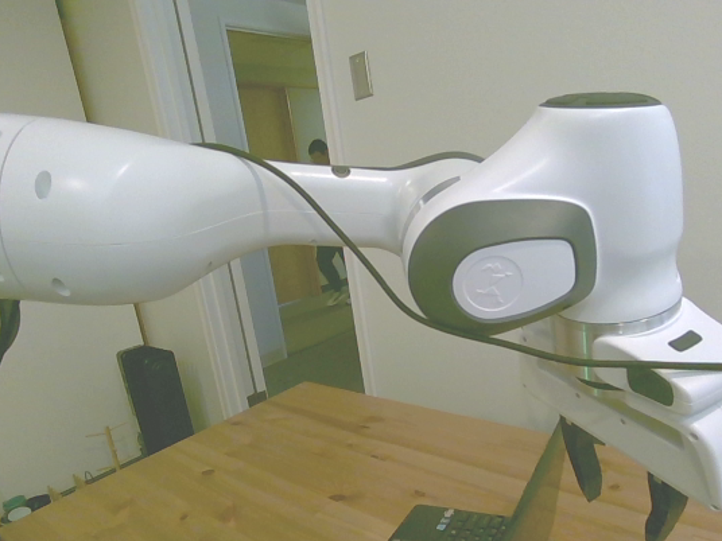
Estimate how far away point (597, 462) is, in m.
0.47
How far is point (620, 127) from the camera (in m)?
0.28
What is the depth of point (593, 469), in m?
0.47
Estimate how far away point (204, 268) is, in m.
0.35
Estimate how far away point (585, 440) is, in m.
0.45
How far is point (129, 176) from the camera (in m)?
0.28
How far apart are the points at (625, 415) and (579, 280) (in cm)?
12.7
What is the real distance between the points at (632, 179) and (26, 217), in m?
0.32
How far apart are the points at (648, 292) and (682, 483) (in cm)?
13.0
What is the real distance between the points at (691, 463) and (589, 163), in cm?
19.6
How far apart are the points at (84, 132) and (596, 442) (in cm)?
43.6
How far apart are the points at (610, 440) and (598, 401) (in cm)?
3.2
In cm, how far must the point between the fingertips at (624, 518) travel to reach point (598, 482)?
3.7
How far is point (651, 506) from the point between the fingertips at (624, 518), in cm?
6.5
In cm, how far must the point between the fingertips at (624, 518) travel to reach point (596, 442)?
6.8
